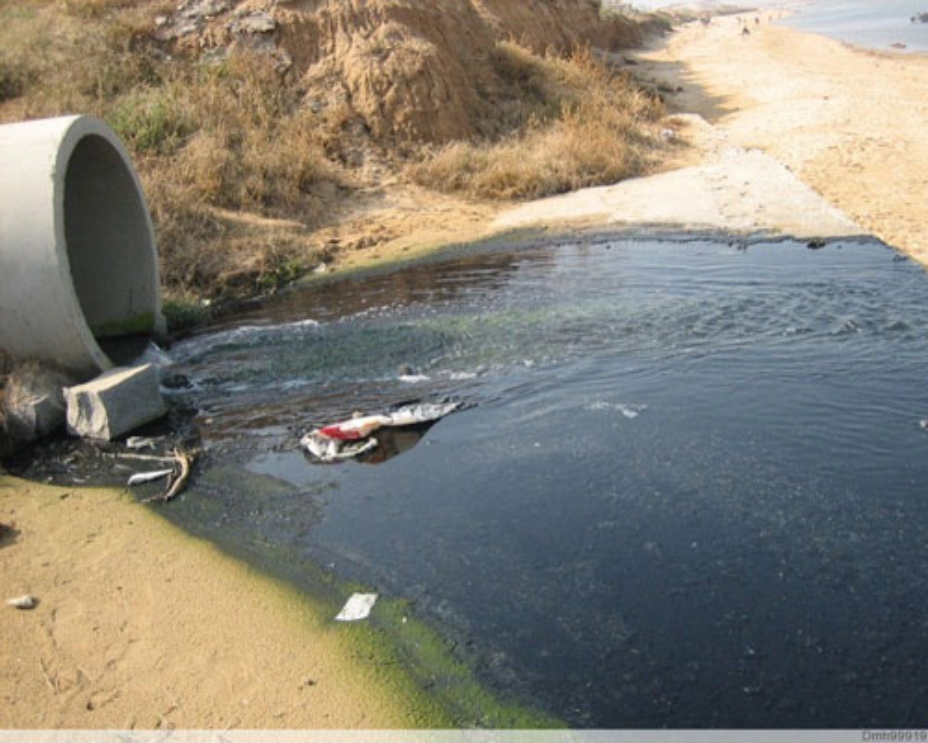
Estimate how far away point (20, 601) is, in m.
4.602
